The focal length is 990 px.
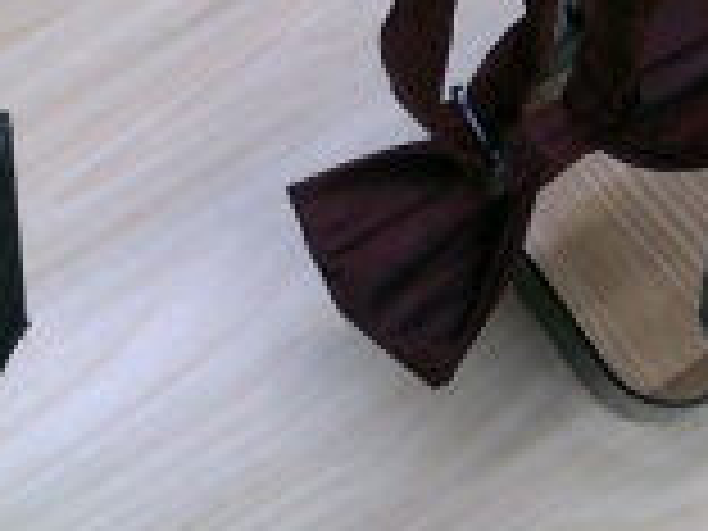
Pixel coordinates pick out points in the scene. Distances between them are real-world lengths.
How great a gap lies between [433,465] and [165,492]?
0.239ft

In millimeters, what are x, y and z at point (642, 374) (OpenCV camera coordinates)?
(74, 28, 263)

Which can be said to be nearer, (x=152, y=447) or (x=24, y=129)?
(x=152, y=447)

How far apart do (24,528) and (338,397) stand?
93 mm

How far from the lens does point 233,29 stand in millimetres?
314

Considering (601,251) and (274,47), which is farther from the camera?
(274,47)

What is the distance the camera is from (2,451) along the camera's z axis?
27.9cm

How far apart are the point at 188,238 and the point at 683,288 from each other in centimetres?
14.0

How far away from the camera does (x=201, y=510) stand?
0.886ft

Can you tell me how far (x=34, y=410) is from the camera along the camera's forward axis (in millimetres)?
282

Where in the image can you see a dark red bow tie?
[565, 124]

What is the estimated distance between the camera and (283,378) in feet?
0.914

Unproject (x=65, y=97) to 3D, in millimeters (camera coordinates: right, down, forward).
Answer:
(-94, -55, 312)

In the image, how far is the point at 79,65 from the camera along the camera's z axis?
0.315 m

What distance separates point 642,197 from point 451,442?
85mm

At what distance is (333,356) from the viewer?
279 millimetres

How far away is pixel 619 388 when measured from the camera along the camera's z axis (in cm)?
24.4

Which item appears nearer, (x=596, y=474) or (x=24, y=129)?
(x=596, y=474)
